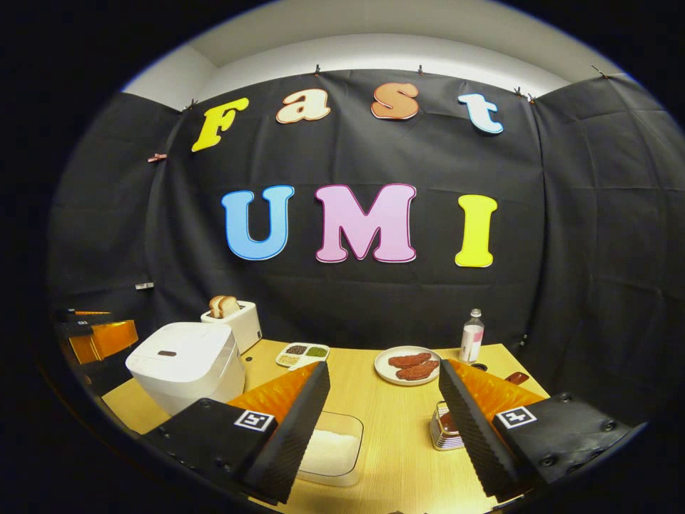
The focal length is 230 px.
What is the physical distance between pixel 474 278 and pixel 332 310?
56.9 cm

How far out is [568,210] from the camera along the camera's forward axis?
1.891 ft

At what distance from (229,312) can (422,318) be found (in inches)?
27.55

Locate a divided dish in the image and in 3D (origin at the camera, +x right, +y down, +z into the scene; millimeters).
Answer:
(302, 352), at (-150, 364, 712)

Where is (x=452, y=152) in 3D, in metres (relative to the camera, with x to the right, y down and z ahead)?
(0.415, -0.484, 0.747)

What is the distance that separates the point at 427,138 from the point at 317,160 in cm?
44.3

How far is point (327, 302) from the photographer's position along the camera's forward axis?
83.7 cm

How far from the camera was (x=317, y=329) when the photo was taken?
2.807ft

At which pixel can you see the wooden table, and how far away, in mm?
(388, 421), 372 mm

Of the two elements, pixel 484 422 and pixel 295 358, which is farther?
pixel 295 358

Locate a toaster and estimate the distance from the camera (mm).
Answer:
(232, 318), 661 mm

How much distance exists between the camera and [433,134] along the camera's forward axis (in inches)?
29.44

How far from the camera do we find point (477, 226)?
29.70 inches

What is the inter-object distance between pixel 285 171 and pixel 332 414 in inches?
35.19

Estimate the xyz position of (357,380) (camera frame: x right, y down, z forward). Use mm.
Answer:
(28, 393, 554)

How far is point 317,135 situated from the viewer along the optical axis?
78.2 centimetres

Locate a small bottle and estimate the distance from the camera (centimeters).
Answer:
(472, 335), 54.6 centimeters

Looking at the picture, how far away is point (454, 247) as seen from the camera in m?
0.77

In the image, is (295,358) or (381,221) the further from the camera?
(381,221)

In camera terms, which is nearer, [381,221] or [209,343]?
[209,343]

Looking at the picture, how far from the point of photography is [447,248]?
77.5cm

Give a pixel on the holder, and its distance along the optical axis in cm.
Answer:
[446, 428], 25.4 cm
